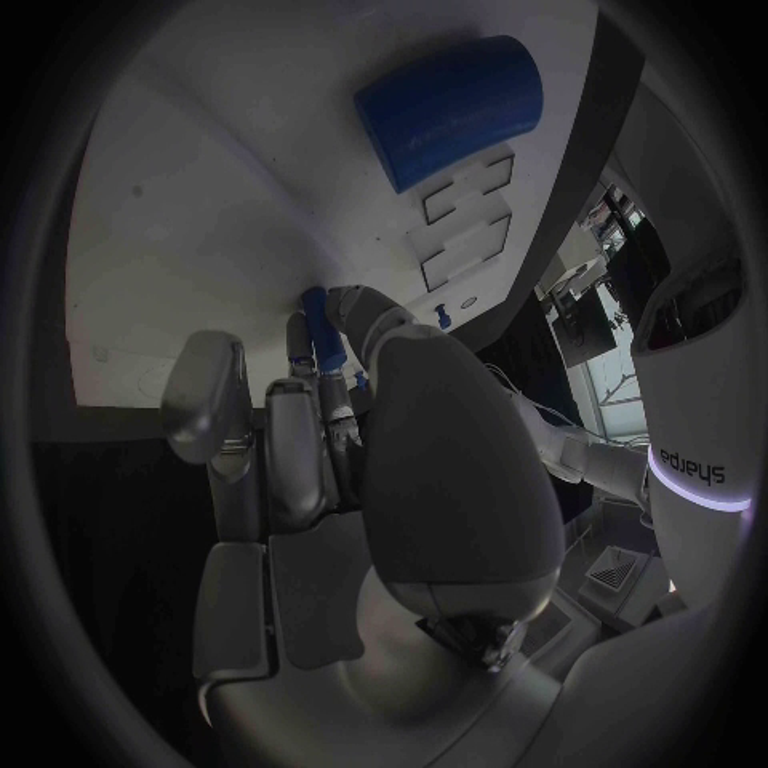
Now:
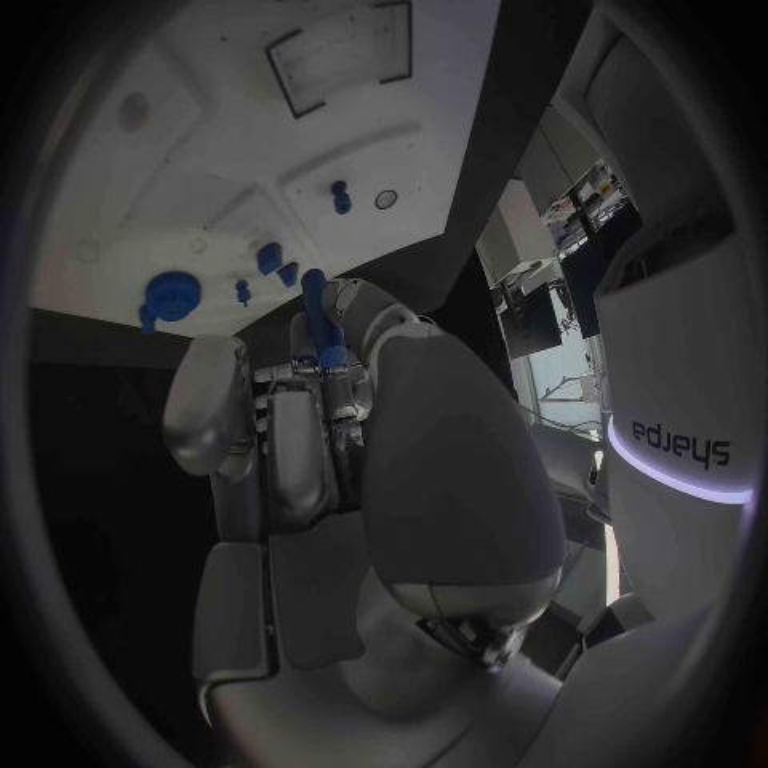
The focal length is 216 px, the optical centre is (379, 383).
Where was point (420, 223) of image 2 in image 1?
[489, 301]
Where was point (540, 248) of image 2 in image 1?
[584, 254]
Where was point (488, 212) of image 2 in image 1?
[541, 273]
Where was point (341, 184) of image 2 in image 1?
[442, 304]
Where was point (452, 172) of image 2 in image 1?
[515, 266]
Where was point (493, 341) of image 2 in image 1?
[549, 355]
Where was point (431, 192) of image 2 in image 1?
[499, 283]
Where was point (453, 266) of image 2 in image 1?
[512, 313]
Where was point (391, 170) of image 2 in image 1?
[475, 284]
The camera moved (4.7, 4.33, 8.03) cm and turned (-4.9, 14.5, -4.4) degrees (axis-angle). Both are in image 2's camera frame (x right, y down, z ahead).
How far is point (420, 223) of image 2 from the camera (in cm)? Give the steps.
Match in image 1: (489, 301)
Lens distortion: too large to triangulate
Estimated depth ≈ 23.8 cm
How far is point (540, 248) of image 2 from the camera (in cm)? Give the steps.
Match in image 1: (584, 254)
Lens distortion: too large to triangulate
Estimated depth ≈ 115.7 cm
